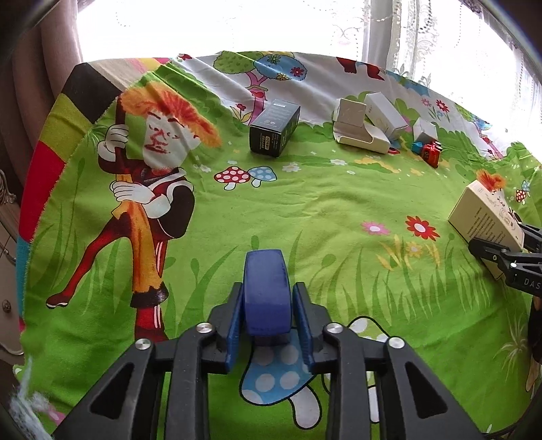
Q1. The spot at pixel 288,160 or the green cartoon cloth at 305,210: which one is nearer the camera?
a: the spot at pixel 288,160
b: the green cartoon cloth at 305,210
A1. b

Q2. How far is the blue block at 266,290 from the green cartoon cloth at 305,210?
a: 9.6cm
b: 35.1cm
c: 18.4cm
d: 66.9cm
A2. a

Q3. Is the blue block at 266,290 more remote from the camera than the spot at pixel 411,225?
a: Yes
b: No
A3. b

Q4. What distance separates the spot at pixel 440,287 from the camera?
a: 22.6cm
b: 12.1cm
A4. b

